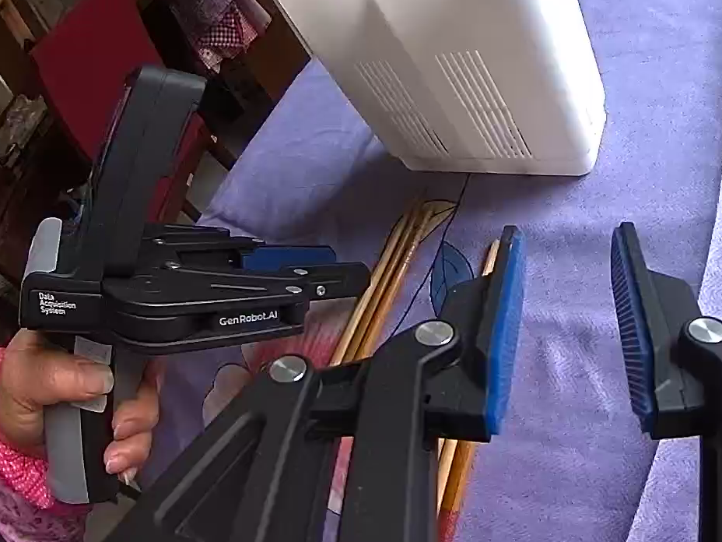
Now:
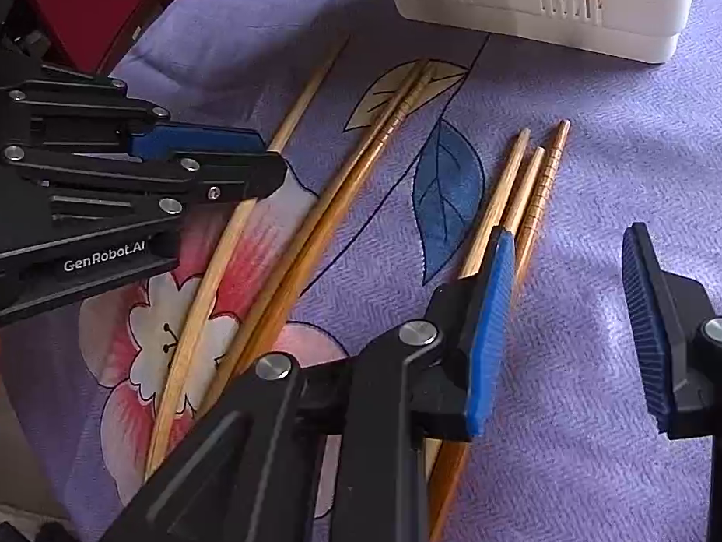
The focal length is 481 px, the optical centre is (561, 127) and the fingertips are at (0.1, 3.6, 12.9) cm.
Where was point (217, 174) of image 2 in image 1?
[321, 276]
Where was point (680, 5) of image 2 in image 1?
[581, 136]
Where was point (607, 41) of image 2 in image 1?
[544, 167]
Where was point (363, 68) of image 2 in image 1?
[387, 213]
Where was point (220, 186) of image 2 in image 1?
[324, 285]
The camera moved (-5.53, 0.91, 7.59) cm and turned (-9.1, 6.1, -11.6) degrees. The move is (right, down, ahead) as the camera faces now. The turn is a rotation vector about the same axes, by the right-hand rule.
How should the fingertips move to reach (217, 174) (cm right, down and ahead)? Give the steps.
In image 1: (321, 276)
Lens distortion: too large to triangulate
Estimated depth ≈ 13.1 cm
Right of the camera ≈ -11.6 cm
Down from the camera ≈ 1.6 cm
From the fingertips = (right, down, depth) − fingertips = (-11.6, 1.6, 13.1) − (0.1, 3.6, 12.9) = (-11.7, -2.0, 0.2) cm
Between the fingers? no
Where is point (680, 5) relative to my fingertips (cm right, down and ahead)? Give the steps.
In image 1: (581, 136)
Lens distortion: small
With the camera's turn undone = (581, 136) rotated by (9.1, -6.1, 11.6) degrees = (535, 58)
Shift in x = 535 − 680 = -145 px
Pixels from centre = 535 − 561 = -26 px
Depth = (focal length × move right − pixels from centre × move ahead) / shift = (481 × (-5.53) − (-26) × 7.59) / (-145) = (-2659.93 − (-197.34)) / (-145) = -2462.59 / (-145) = 17.0 cm
Right of the camera ≈ 4.4 cm
Down from the camera ≈ -4.5 cm
From the fingertips = (right, down, depth) − fingertips = (4.4, -4.5, 17.0) − (0.1, 3.6, 12.9) = (4.3, -8.1, 4.1) cm
Between the fingers? no
